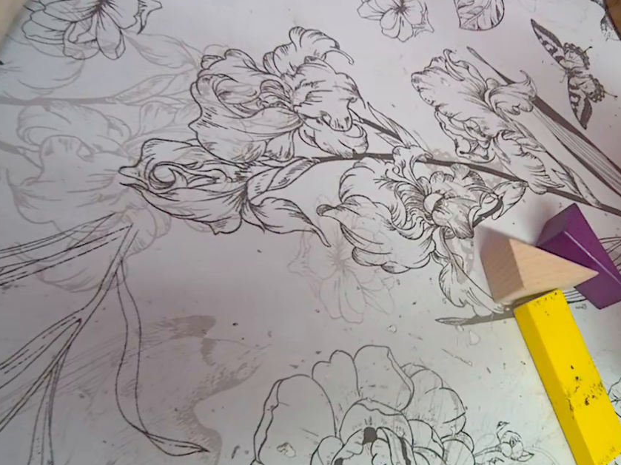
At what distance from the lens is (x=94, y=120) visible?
0.252 metres

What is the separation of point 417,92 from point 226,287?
0.551ft

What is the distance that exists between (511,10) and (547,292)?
0.763 ft

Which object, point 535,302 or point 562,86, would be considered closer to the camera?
point 535,302

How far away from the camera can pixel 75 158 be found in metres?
0.243

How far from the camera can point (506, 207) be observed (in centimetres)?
29.8

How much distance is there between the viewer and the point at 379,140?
29.1 centimetres

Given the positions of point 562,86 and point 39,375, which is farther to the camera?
point 562,86

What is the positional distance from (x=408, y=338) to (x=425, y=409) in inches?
1.32

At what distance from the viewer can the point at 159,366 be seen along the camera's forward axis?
21.7 cm

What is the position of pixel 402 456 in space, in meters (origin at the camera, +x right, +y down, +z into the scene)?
(0.042, 0.096, 0.223)

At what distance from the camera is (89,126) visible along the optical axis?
250 mm

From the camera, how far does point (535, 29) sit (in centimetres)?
38.0

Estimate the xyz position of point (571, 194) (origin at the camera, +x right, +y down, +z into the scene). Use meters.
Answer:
(0.182, -0.026, 0.319)

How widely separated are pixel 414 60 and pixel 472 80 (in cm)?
4.5

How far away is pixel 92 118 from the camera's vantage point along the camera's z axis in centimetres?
25.2

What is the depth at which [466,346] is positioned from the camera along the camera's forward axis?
9.94 inches

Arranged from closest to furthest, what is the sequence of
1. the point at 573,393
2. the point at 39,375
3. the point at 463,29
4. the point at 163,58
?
the point at 39,375
the point at 573,393
the point at 163,58
the point at 463,29

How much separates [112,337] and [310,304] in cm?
7.7

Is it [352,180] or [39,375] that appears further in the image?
[352,180]

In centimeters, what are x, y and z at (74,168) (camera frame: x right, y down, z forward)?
(-9.1, -2.4, 24.1)

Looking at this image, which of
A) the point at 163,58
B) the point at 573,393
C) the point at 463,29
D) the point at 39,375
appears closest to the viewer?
the point at 39,375

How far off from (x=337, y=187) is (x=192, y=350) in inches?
4.05
